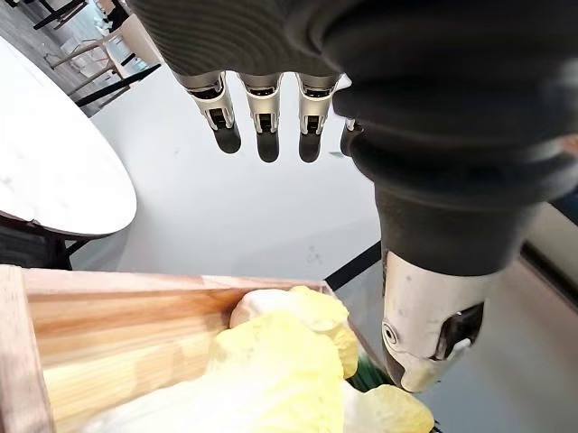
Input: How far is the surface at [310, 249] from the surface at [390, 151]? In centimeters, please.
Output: 74.1 centimeters
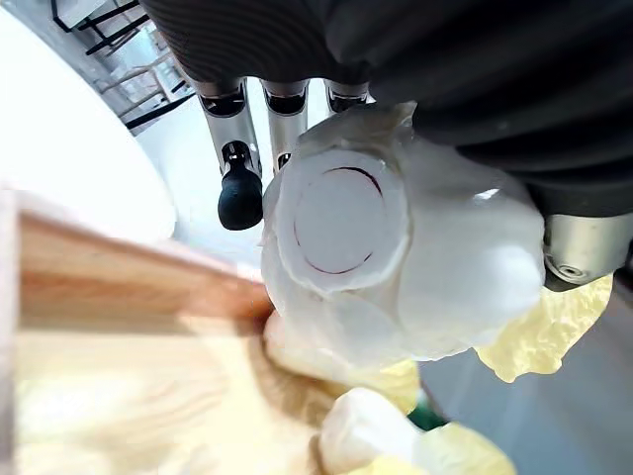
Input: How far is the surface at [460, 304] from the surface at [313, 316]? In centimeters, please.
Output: 3.8 centimeters
